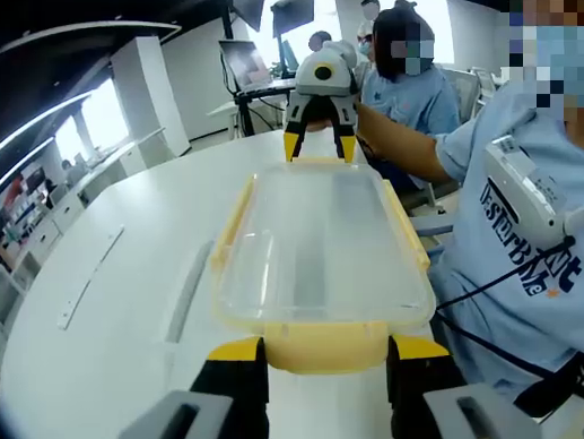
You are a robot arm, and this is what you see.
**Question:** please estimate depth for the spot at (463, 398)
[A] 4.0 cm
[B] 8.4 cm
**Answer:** A

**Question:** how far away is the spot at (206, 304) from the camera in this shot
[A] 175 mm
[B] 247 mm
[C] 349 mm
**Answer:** B

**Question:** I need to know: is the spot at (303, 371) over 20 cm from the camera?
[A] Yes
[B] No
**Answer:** B

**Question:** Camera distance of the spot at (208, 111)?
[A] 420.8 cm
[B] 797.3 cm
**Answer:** A

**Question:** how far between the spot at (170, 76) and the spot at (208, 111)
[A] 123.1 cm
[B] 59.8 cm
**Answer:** A

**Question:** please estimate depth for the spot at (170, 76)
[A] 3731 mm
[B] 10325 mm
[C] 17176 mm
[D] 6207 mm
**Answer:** A

